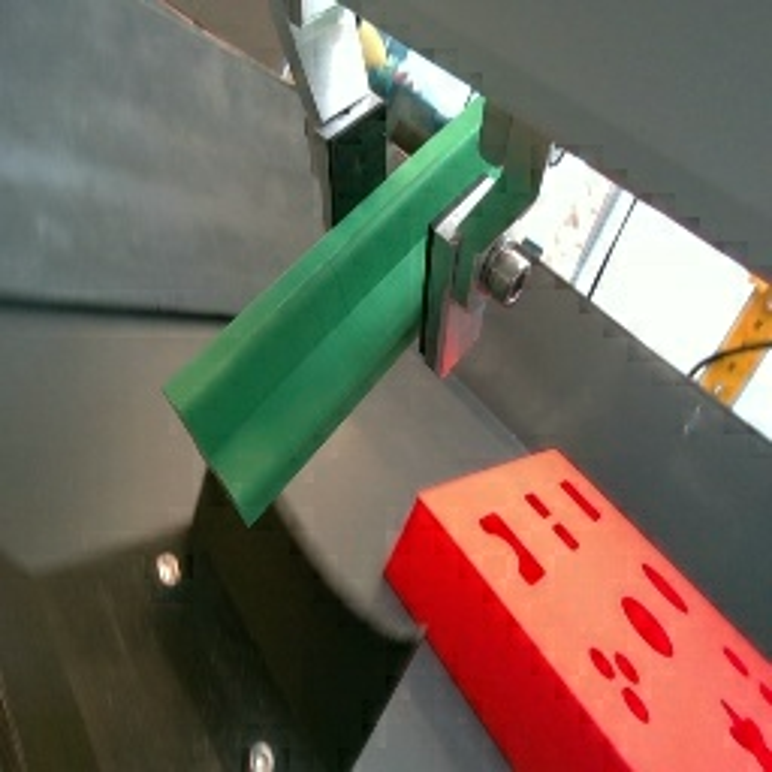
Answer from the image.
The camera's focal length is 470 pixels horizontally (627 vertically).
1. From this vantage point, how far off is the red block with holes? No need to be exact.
around 25 cm
